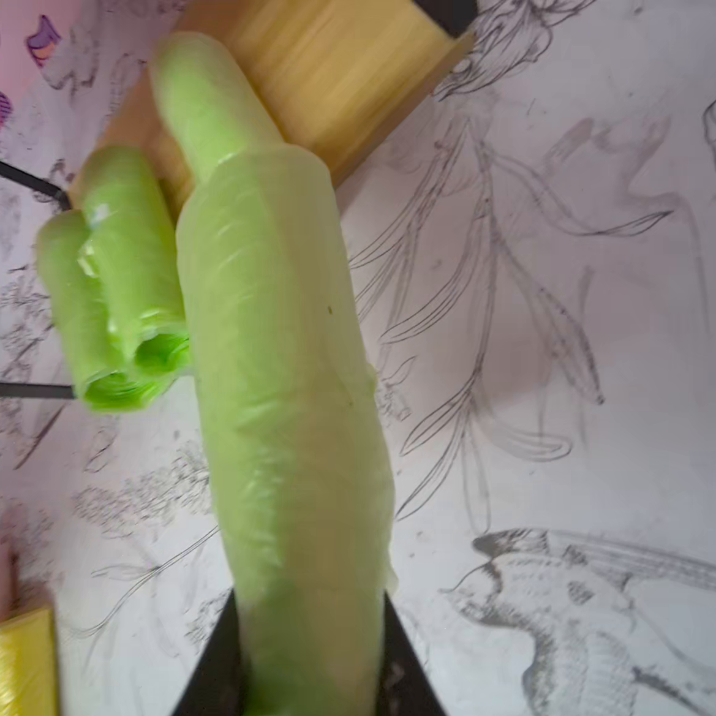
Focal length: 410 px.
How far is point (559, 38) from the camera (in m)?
0.182
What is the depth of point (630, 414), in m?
0.158
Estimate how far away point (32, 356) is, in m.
0.403
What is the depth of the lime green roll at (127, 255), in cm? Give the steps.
True size: about 14.6 cm
Edge pixels: (113, 146), (144, 377)
Apparent size = sqrt((144 - 113)^2 + (377 - 146)^2) = 233 px
Distance = focal length * true size / apparent size = 410 * 14.6 / 233 = 25.7 cm
